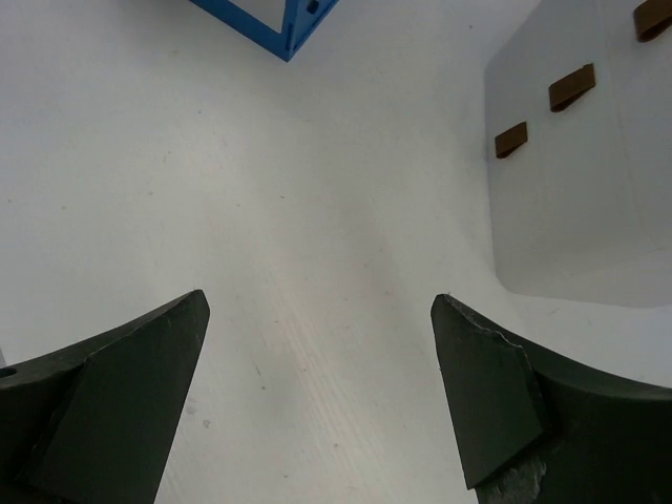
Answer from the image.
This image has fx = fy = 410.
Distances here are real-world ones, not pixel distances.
Input: What's the length of the vector from pixel (253,412) to pixel (20,269)? Round it.
Output: Looks like 8in.
Input: At what distance from the camera does pixel (551,34) appear? Round it.
Output: The camera is 14in from pixel (551,34).
Input: Which lies at a shorter distance from the camera: pixel (20,269) or pixel (155,152)?
Output: Should be pixel (20,269).
Input: Tell me how far it is between pixel (155,152) and pixel (551,34). Round it.
Output: Estimated: 14in.
Input: How far apart, point to point, are pixel (540,360) and pixel (281,33)? Round it.
Output: Around 15in, point to point.
Input: Where along the depth axis is pixel (203,205), counting from the camera? Round it.
Output: That's 14in.
Input: Could you estimate how far pixel (540,360) is from the camera? Round it.
Output: Its depth is about 3in.
